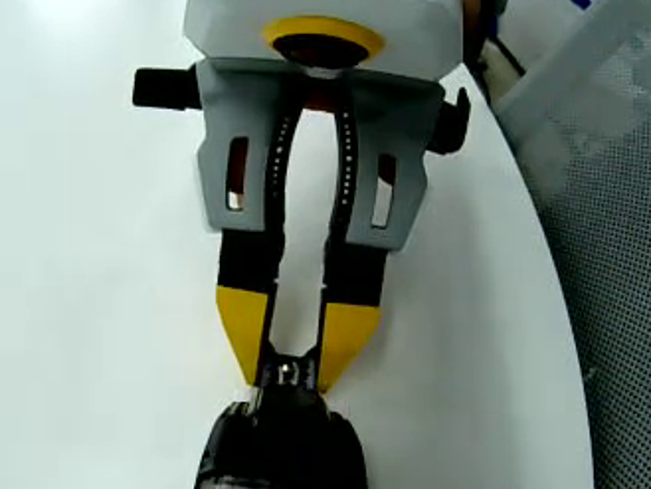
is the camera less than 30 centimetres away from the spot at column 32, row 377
yep

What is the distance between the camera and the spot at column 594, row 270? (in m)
0.262 metres

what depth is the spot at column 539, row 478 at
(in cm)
16.4 centimetres

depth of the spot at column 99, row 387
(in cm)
16.6 centimetres

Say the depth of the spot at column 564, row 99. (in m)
0.321 metres

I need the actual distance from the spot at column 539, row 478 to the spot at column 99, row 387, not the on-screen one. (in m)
0.217 metres

